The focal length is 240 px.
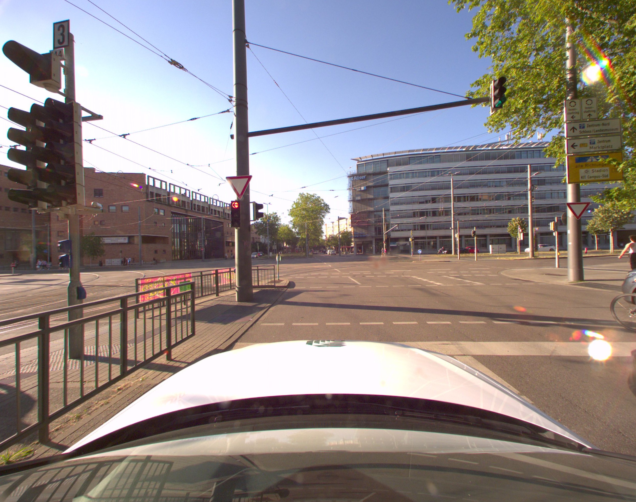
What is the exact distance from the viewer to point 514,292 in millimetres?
8222

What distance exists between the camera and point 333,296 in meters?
8.03

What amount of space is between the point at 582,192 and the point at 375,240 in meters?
49.5

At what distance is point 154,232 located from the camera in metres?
56.0

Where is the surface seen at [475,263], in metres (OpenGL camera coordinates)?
(13.89, -1.24, -21.57)

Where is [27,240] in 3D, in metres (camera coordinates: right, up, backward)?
(-55.68, 1.75, -44.96)

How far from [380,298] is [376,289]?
182 centimetres

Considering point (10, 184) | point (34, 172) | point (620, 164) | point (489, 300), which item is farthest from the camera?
point (10, 184)

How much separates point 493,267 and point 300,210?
178 feet

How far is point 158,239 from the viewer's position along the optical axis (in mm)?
59572

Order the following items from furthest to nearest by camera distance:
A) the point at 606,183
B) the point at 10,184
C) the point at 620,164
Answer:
1. the point at 10,184
2. the point at 606,183
3. the point at 620,164

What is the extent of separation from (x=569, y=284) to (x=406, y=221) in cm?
5135

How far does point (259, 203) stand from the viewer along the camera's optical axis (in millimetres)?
7658

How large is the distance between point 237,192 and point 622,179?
702 inches

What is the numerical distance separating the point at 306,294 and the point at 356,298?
1988mm

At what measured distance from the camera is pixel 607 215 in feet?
85.1

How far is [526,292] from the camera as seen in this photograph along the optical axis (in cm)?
815

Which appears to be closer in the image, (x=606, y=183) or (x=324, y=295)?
(x=324, y=295)

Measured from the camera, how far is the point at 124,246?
2069 inches

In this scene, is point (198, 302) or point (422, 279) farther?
point (422, 279)

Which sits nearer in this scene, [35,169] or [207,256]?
[35,169]

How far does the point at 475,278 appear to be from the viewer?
481 inches

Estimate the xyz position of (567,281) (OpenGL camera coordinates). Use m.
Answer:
(10.58, -1.35, -10.29)
